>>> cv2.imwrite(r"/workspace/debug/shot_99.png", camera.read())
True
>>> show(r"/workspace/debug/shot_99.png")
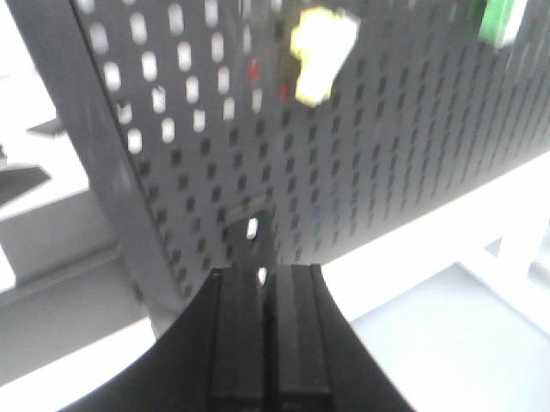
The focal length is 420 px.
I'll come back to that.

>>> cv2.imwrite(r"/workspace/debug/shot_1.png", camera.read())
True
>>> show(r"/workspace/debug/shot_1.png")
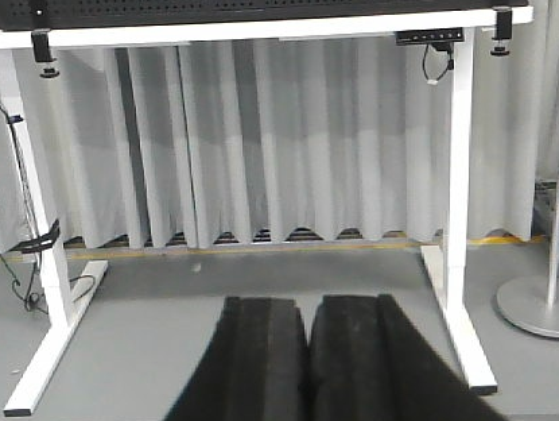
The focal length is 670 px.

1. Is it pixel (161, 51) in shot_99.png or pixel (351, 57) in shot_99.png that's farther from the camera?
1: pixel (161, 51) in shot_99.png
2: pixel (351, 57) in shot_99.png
2
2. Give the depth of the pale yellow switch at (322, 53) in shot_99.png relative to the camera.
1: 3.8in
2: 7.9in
2
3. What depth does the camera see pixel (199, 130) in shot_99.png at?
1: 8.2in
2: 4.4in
1
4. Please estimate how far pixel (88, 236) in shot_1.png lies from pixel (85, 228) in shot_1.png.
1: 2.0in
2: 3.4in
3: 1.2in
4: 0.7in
3
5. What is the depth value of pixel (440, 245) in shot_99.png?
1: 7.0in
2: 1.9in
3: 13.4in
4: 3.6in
3
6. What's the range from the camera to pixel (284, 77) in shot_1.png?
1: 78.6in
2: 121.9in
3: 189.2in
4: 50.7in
1
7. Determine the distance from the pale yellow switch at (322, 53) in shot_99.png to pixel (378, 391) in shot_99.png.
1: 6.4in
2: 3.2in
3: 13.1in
1
